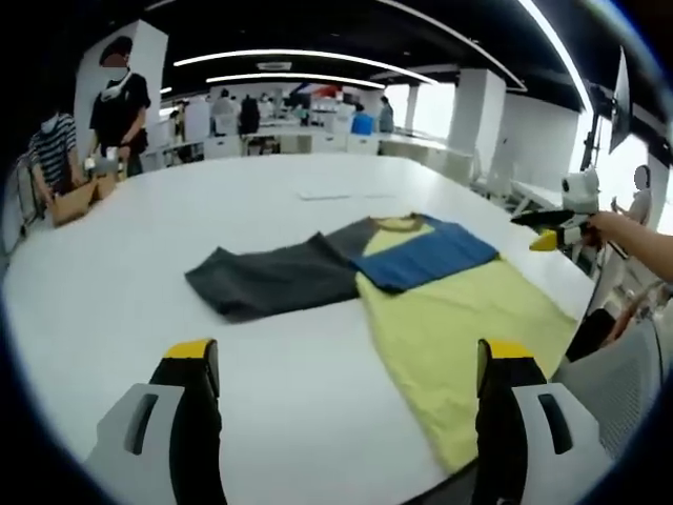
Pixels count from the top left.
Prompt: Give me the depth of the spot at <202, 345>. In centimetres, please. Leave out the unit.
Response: 8

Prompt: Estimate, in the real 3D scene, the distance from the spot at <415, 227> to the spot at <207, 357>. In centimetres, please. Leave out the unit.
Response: 44

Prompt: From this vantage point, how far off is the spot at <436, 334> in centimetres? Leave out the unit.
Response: 24

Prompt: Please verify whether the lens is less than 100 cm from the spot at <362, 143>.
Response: no

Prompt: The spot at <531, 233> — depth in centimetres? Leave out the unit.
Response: 56

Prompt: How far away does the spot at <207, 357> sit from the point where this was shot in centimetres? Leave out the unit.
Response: 8

